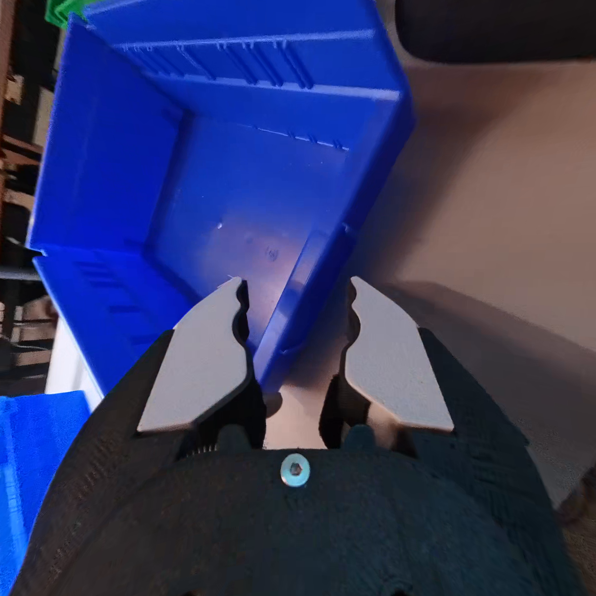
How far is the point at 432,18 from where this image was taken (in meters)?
0.14

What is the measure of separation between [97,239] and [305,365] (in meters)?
0.28

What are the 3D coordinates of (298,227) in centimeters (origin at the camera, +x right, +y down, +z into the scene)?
(0.0, -5.5, 19.5)

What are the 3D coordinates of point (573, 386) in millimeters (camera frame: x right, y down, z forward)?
(123, 39, 112)

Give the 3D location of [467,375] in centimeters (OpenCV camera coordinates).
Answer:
(4.9, 2.3, 7.3)

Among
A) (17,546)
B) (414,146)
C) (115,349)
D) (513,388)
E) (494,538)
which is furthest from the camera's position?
(17,546)

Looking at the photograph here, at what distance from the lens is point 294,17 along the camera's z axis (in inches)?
3.96

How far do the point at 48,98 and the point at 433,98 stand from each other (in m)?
3.63

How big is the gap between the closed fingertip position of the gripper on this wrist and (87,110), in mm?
278

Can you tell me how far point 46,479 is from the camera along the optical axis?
0.35 meters

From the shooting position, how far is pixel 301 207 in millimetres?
194

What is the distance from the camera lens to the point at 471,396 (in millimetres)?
67

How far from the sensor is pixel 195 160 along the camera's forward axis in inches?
10.76

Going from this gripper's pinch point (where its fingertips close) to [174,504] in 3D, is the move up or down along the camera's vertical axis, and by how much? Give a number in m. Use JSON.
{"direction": "down", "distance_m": 0.047}

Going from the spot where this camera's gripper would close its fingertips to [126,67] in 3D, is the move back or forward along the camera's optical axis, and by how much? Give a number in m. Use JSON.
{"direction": "forward", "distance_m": 0.095}

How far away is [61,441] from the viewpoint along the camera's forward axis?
0.40 m

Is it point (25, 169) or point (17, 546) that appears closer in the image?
point (17, 546)

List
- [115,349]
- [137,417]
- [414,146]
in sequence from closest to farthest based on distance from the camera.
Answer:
[137,417] < [414,146] < [115,349]

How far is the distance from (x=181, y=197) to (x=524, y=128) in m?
0.30

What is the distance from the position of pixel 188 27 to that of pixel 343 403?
0.688 feet

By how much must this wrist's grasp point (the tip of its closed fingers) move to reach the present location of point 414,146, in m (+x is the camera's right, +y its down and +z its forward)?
(0.072, -0.083, 0.010)

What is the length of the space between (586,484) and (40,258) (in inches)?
16.23

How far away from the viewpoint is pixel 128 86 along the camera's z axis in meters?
0.25

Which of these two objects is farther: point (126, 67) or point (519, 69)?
point (126, 67)

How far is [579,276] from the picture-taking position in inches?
4.43

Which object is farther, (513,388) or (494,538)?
(513,388)

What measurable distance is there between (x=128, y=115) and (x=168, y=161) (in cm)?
5.3
